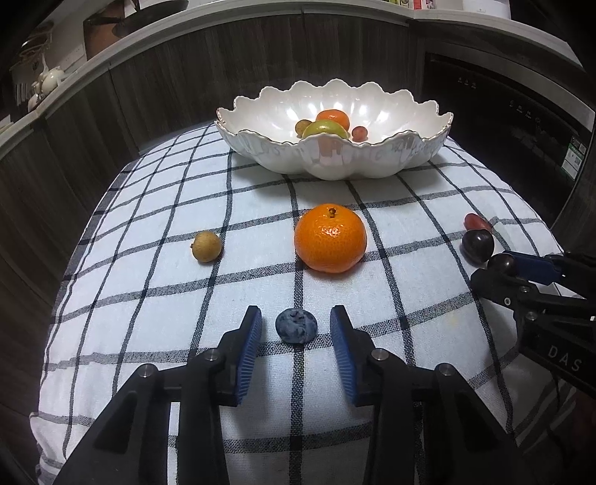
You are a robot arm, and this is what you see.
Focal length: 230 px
Is the round blueberry at (x=294, y=324) narrow enough to be grasped by fingers that can open only to 5.1 cm? (yes/no) Answer: Yes
Which way, left or right, should the round blueberry at (x=294, y=324) be dragged across the image to reach the white scalloped bowl at (x=408, y=132)? Answer: Right
Determine whether the round blueberry at (x=294, y=324) is down or up from the white scalloped bowl at (x=408, y=132) in the image. Answer: Down
